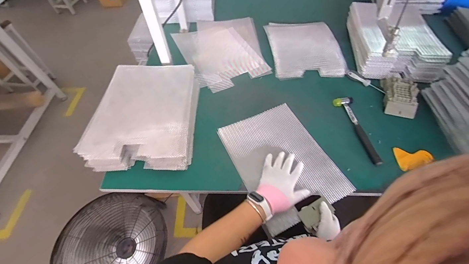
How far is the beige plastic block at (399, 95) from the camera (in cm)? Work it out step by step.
Endpoints: (399, 77), (399, 117)
Actual size ≈ 13.2 cm
Size in pixels = 117 − 77 = 40 px
Focal length ≈ 220 px
Depth = focal length × actual size / size in pixels = 220 × 13.2 / 40 = 72.6 cm
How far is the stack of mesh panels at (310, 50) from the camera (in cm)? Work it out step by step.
Endpoints: (263, 26), (345, 73)
Actual size ≈ 38.7 cm
Size in pixels = √((345 − 263)² + (73 − 26)²) = 95 px
Depth = focal length × actual size / size in pixels = 220 × 38.7 / 95 = 89.6 cm
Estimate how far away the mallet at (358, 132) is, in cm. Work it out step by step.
Endpoints: (338, 98), (382, 163)
Actual size ≈ 24.5 cm
Size in pixels = √((382 − 338)² + (163 − 98)²) = 78 px
Depth = focal length × actual size / size in pixels = 220 × 24.5 / 78 = 69.1 cm
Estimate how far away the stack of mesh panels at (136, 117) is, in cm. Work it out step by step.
Endpoints: (73, 148), (192, 147)
Actual size ≈ 36.0 cm
Size in pixels = √((192 − 73)² + (148 − 147)²) = 119 px
Depth = focal length × actual size / size in pixels = 220 × 36.0 / 119 = 66.6 cm
